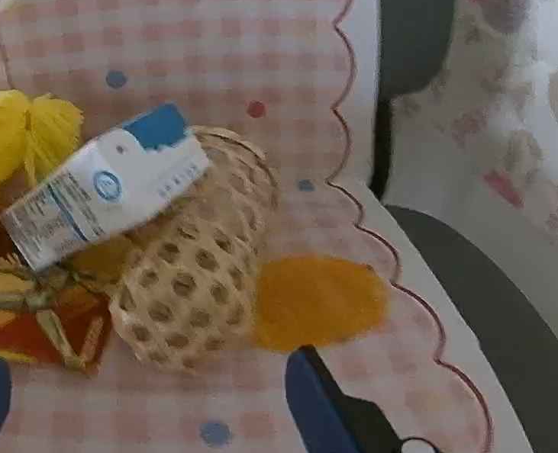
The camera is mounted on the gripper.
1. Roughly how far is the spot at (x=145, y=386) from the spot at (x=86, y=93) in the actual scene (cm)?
23.7 cm
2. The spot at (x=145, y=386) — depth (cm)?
22.3 cm
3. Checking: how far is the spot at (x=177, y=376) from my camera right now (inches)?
9.2 in
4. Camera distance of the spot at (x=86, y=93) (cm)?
34.0 cm
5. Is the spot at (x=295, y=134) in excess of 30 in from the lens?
No
